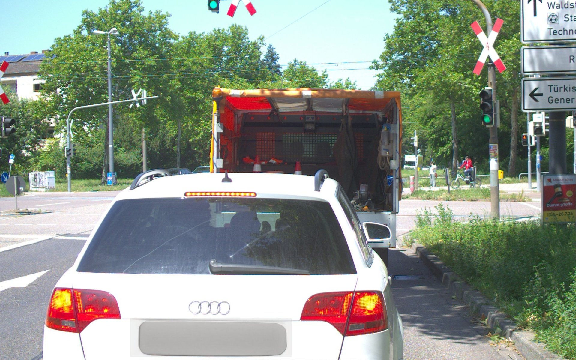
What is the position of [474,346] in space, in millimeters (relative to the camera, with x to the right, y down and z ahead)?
(1565, 1400, 8533)

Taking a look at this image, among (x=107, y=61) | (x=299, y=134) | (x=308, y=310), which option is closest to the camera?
(x=308, y=310)

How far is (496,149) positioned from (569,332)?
222ft

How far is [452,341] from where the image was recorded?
8.72 metres

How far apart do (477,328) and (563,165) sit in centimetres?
5786

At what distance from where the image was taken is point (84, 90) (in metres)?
73.5

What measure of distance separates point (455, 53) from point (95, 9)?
29058 mm

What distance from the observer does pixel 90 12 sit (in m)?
78.3

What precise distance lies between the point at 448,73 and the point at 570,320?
2131 inches

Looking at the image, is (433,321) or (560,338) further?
(433,321)

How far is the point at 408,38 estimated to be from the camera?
223 feet

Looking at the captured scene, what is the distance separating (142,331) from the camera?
4354 mm

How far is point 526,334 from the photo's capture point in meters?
8.47

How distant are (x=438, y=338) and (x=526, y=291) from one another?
1.37 metres

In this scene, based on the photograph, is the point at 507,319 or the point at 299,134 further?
the point at 299,134

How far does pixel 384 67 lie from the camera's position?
70.2m

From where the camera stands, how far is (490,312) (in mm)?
9880

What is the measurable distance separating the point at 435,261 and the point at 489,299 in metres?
4.29

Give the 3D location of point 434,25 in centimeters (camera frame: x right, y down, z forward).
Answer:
(986, -996, 6825)

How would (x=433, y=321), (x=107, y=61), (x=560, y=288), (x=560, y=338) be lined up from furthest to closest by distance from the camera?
1. (x=107, y=61)
2. (x=433, y=321)
3. (x=560, y=288)
4. (x=560, y=338)

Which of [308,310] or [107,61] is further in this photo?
[107,61]

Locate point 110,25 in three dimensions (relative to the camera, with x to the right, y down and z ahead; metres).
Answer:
(-13.48, -11.52, 79.03)

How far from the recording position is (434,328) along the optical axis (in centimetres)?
951
